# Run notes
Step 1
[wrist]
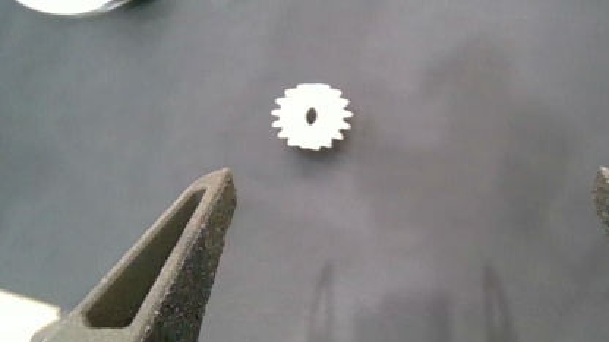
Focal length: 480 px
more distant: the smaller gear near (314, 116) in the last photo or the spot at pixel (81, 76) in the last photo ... spot at pixel (81, 76) in the last photo
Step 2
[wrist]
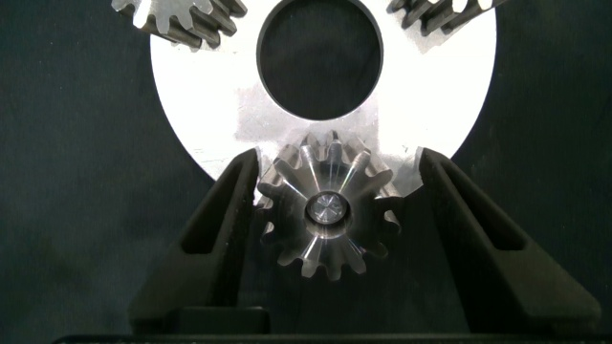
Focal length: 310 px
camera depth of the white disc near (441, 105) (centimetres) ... 12
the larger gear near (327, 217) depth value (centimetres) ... 11
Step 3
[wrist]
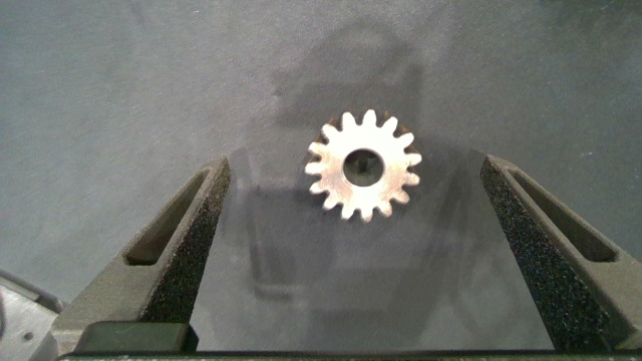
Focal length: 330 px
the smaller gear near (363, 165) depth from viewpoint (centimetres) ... 13
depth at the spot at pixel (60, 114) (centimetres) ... 15
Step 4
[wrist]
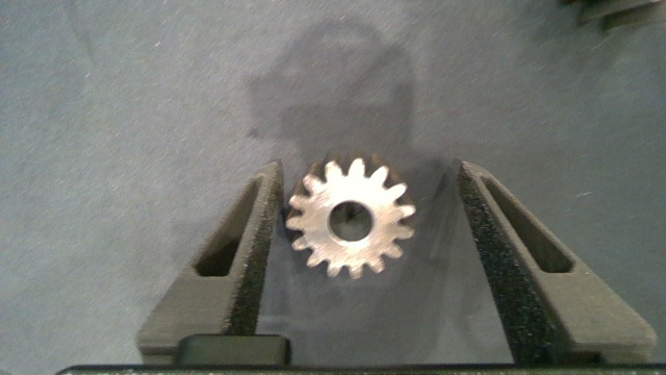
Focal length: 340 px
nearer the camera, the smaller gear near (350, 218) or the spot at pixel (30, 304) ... smaller gear near (350, 218)
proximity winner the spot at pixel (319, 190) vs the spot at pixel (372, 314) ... spot at pixel (319, 190)
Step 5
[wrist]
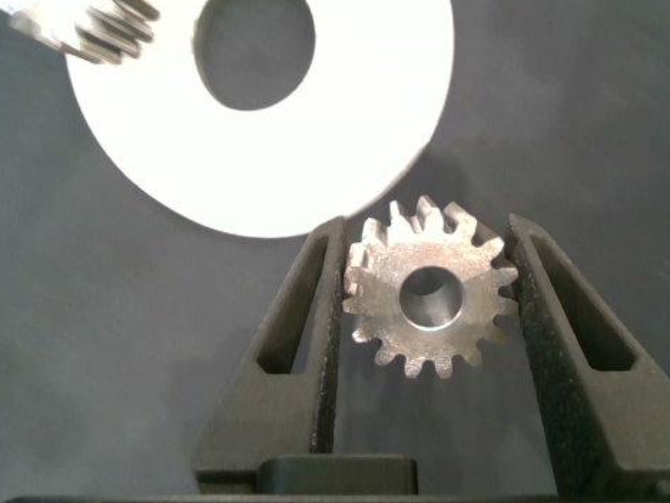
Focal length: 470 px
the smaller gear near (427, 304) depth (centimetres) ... 11
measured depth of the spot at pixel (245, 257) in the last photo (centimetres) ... 19
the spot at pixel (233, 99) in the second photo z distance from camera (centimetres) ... 13
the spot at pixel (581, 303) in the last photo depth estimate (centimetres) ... 9
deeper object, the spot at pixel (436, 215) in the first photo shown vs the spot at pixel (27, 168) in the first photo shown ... spot at pixel (27, 168) in the first photo shown
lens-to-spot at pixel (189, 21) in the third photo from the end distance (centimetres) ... 13
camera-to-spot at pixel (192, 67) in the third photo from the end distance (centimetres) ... 14
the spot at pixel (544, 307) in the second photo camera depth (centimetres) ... 6
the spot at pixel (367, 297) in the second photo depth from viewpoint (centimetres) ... 15
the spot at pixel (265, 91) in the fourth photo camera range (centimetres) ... 12
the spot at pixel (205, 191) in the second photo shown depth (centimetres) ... 15
